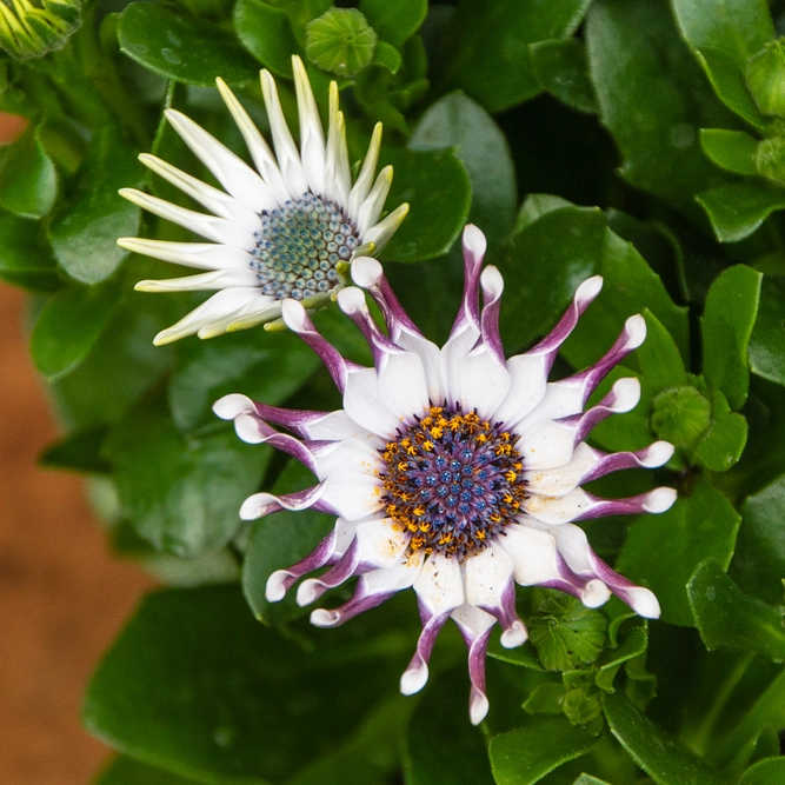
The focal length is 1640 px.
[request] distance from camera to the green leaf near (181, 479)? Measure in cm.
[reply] 21.1 cm.
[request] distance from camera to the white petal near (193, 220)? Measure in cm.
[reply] 18.0 cm.
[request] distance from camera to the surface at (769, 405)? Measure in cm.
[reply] 19.5 cm.
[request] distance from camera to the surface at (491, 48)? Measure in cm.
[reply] 19.9 cm.
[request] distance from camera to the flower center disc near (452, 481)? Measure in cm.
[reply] 18.1 cm.
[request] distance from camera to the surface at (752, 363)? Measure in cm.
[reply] 17.8 cm.
